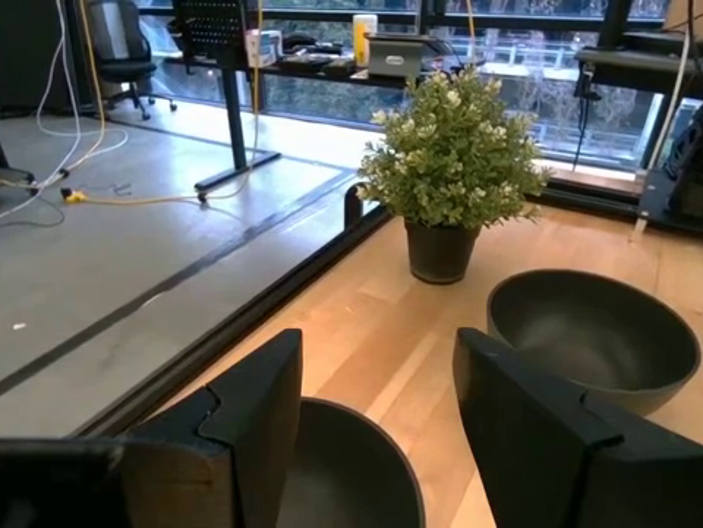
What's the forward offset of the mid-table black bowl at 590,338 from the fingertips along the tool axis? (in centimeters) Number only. 29.0
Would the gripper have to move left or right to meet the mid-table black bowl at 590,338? right
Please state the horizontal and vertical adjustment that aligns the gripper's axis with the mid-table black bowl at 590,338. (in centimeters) 22.1 to the right and 15.3 down
